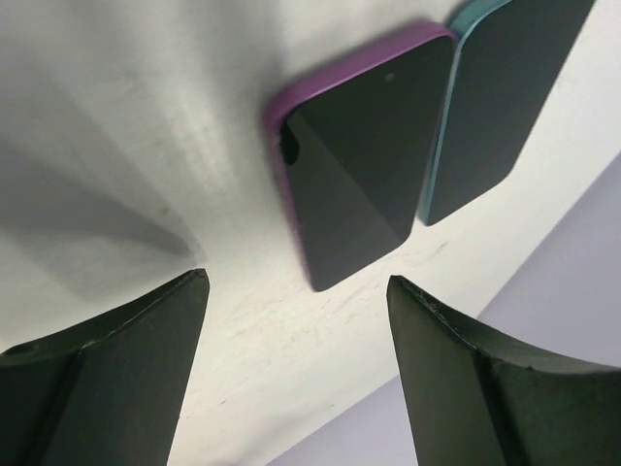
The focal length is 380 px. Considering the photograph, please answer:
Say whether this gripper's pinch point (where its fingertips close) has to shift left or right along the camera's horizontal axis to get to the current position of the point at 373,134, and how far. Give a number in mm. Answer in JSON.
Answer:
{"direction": "right", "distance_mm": 29}

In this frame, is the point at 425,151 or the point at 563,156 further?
the point at 563,156

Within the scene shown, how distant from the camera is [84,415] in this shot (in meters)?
0.07

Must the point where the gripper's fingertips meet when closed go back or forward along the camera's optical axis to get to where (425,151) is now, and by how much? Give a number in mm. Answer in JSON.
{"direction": "forward", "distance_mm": 21}

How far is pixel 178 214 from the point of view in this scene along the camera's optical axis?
5.28 inches

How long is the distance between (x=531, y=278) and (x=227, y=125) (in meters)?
0.66

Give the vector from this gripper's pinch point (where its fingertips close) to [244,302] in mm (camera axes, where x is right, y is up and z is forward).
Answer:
(-30, -18, 58)

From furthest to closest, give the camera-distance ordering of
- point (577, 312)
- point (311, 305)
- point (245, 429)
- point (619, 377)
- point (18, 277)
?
point (577, 312)
point (245, 429)
point (311, 305)
point (18, 277)
point (619, 377)

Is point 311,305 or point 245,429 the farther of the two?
point 245,429

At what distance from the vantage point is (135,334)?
91 millimetres

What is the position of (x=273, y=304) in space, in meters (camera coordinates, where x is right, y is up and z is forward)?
(-0.021, -0.040, 0.229)

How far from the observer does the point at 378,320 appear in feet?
1.29

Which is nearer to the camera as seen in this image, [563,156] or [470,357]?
[470,357]

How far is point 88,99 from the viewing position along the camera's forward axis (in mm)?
91

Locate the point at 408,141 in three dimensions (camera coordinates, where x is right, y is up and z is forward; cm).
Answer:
(4.1, 4.0, 15.8)

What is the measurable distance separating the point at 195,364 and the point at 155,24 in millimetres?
198

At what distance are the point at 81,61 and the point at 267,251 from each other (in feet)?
0.37

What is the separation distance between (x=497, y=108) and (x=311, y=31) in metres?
0.11

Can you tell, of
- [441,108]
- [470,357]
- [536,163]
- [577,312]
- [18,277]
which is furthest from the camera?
[577,312]

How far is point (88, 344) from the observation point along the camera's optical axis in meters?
0.08

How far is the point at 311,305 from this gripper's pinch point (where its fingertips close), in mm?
119

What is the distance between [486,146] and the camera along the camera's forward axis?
0.651ft

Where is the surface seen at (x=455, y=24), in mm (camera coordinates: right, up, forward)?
(50, 72, 128)

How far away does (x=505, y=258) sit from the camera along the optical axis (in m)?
0.51

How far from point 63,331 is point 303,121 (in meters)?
0.09

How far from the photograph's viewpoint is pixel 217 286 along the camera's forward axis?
0.597ft

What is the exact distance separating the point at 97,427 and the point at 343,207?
4.82 inches
